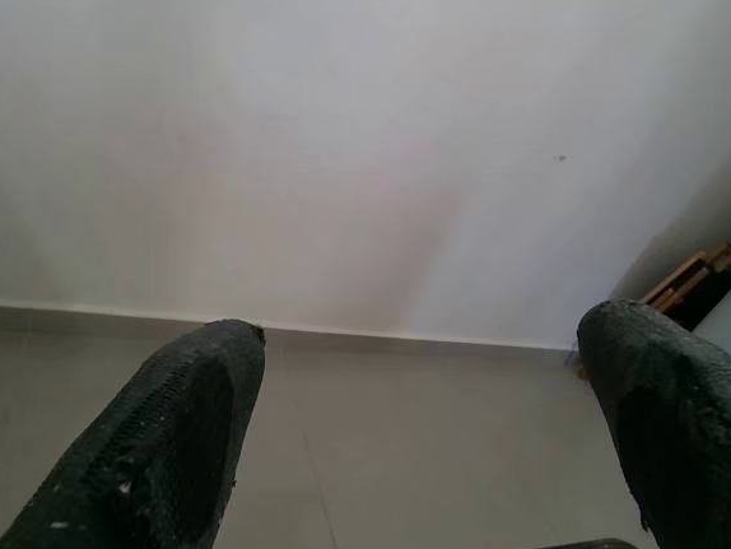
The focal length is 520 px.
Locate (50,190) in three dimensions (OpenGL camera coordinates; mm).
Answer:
(-544, 145, -902)

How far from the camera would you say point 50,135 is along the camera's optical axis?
0.856 meters

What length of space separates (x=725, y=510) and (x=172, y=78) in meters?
0.936

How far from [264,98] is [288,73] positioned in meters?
0.061

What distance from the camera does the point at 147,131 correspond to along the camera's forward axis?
0.889m

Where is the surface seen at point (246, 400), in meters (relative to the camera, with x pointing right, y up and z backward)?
(-0.021, -0.022, -0.090)

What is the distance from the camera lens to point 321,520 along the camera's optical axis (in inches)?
37.81

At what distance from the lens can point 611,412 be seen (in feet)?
0.295

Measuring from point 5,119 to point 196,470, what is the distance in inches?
38.34

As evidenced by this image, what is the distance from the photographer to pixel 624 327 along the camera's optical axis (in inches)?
3.35

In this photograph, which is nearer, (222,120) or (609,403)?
(609,403)

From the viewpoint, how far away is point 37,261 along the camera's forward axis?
96.9cm

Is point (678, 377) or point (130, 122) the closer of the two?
point (678, 377)

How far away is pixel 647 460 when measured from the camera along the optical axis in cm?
7.7

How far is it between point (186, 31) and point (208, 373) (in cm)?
88.0

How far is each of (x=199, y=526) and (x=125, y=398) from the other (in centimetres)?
2.1

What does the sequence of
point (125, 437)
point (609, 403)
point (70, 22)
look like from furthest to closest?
point (70, 22) > point (609, 403) > point (125, 437)

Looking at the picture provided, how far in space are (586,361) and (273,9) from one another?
2.855 ft

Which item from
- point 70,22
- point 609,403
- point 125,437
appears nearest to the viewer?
point 125,437

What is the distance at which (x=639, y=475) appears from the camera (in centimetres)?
8.0

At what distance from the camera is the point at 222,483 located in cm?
8.3

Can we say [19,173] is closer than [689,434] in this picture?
No

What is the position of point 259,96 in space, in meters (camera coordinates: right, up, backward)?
(-0.185, 0.311, -0.902)
